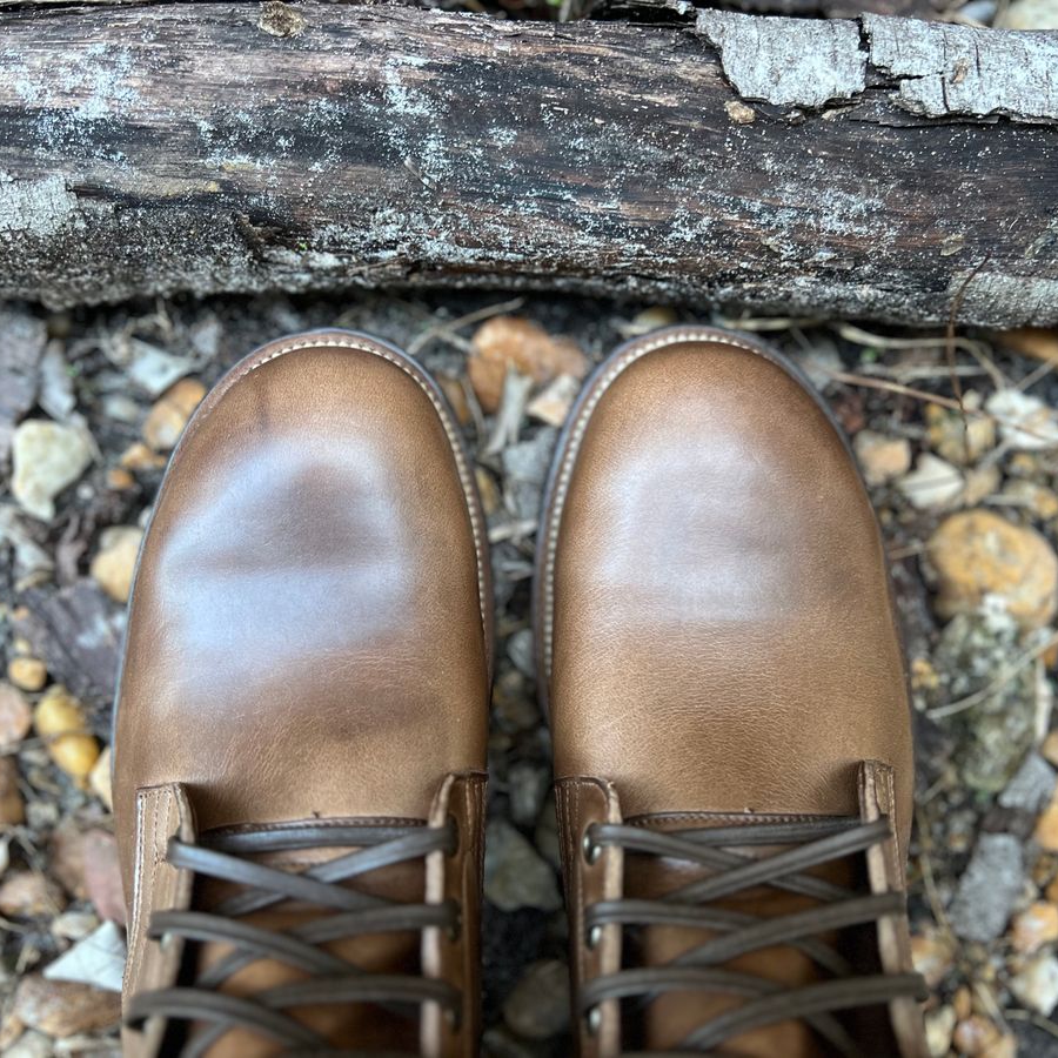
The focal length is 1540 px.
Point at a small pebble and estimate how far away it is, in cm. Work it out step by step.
Location: (993, 567)
Endpoints: (929, 542), (1056, 593)
Size in pixels = √((1056 - 929)² + (593 - 542)²) = 137 px
Actual size ≈ 4.2 cm
Depth = focal length × actual size / size in pixels = 1540 × 4.2 / 137 = 47.2 cm
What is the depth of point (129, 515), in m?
0.47
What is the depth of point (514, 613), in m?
0.48
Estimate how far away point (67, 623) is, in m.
0.47
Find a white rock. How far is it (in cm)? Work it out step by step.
Location: (45, 463)
Endpoints: (28, 513), (61, 423)
Size in pixels = √((61 - 28)² + (513 - 423)²) = 96 px
Actual size ≈ 2.9 cm
Depth = focal length × actual size / size in pixels = 1540 × 2.9 / 96 = 46.5 cm
